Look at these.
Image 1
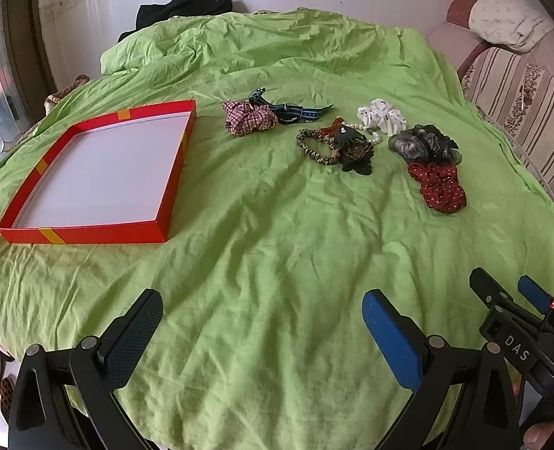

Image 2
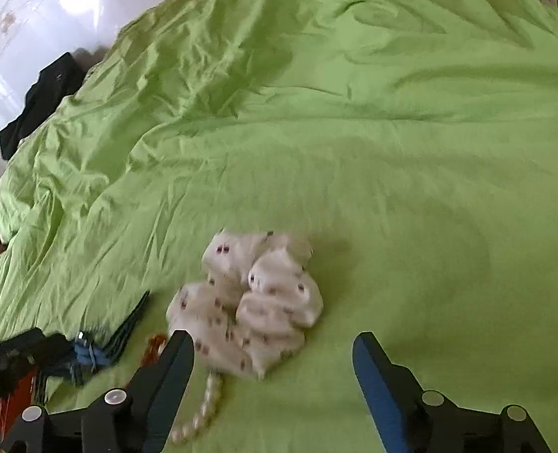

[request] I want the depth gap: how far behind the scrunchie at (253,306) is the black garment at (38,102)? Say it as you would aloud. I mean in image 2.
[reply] Thirty-five centimetres
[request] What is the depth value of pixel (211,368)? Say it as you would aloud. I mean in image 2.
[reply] Sixteen centimetres
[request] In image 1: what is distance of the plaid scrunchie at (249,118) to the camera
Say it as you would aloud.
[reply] Twenty-eight centimetres
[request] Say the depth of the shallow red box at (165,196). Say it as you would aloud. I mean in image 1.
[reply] Twenty centimetres
